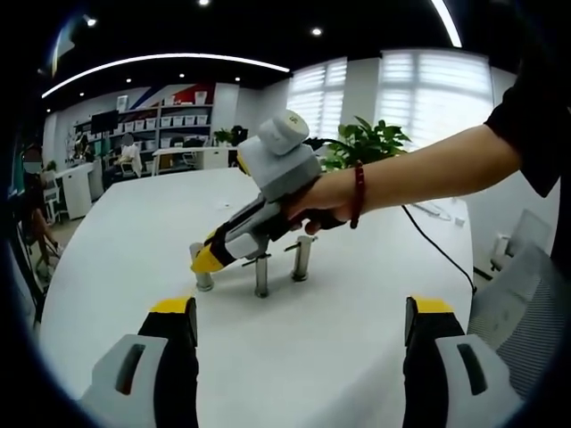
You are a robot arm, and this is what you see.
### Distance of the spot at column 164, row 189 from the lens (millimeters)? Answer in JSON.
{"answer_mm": 578}

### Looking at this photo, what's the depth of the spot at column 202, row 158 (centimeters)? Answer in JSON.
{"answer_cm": 265.8}

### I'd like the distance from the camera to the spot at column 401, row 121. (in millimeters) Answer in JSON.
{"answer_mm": 2096}

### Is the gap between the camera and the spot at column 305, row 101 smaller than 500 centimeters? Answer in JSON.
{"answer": true}

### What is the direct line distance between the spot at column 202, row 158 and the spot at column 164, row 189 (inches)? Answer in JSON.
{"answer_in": 97.1}

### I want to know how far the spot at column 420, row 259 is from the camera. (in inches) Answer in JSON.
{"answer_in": 13.5}

